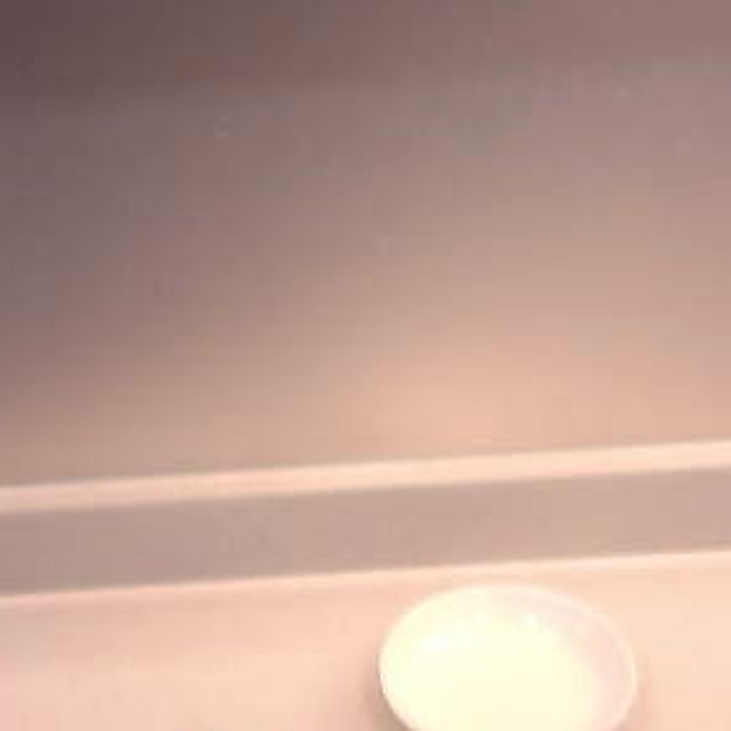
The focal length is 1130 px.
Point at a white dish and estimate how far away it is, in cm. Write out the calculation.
Location: (508, 677)
Edge pixels: (381, 678), (635, 678)
Size in the image = 635 - 381 = 254 px
True size: about 10.0 cm
Depth = focal length * true size / size in the image = 1130 * 10.0 / 254 = 44.5 cm
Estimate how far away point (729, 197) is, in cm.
49.3
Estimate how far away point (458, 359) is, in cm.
52.3
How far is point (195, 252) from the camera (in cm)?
49.6
